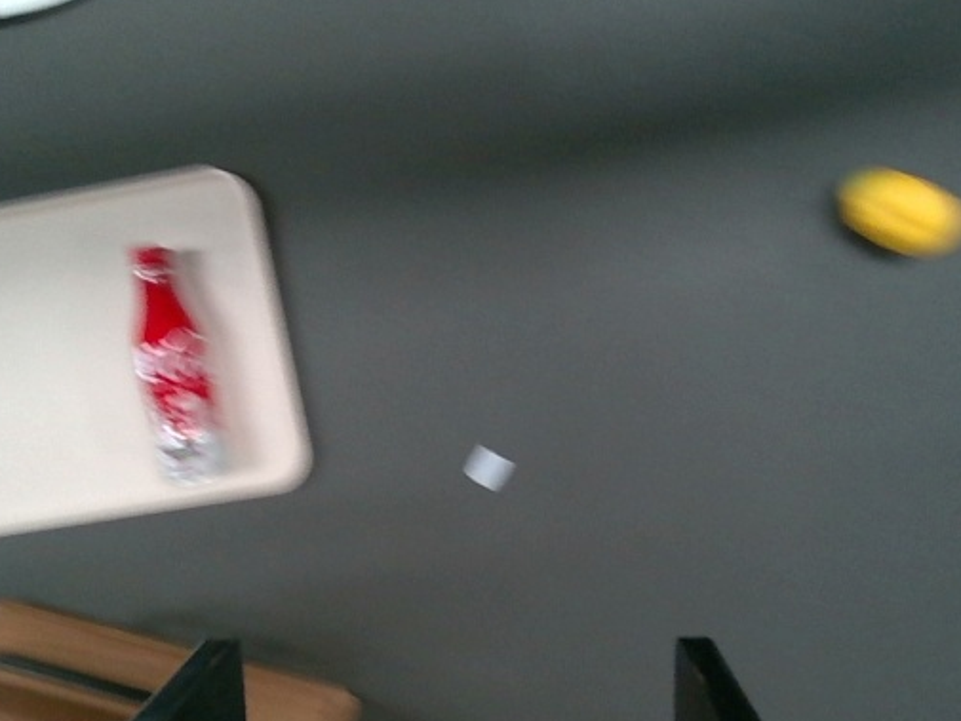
Prompt: In a top-bottom mirrored copy of this photo, which side shows the bottle near 174,366, left or right?
A) left
B) right
Response: A)

Prompt: I want a half-size crop that includes the tray near 16,383. Which half do I discard, right or left?
A) right
B) left
Response: A)

